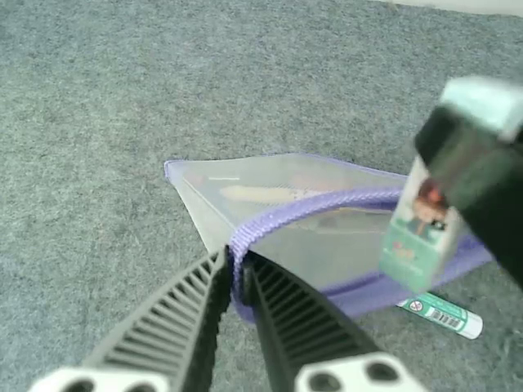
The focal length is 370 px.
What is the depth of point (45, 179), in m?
0.304
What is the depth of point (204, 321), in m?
0.094
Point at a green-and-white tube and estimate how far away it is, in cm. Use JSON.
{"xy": [441, 314], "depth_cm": 28.3}
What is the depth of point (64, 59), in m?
0.350
